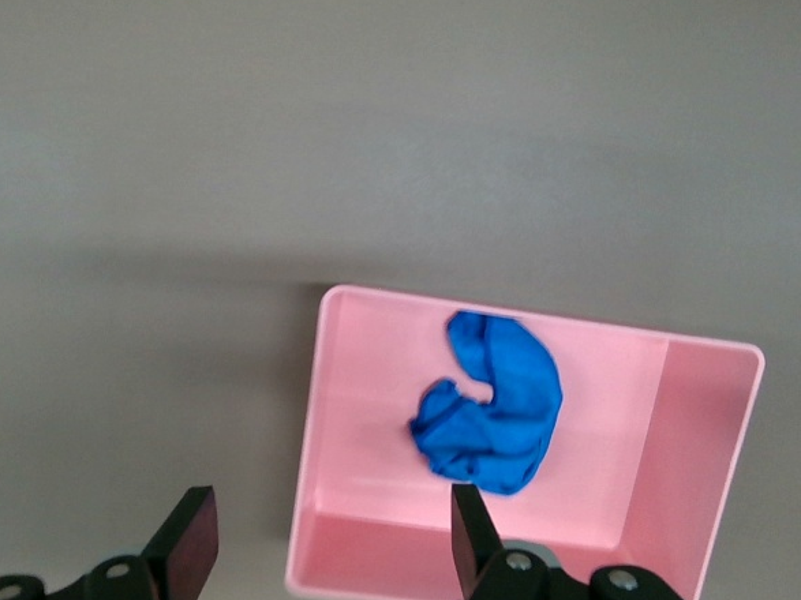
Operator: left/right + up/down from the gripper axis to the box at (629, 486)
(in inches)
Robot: Shift 10.5 inches to the right and 5.8 inches down.
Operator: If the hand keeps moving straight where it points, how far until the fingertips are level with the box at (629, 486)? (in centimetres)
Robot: Close to 32.3 centimetres.
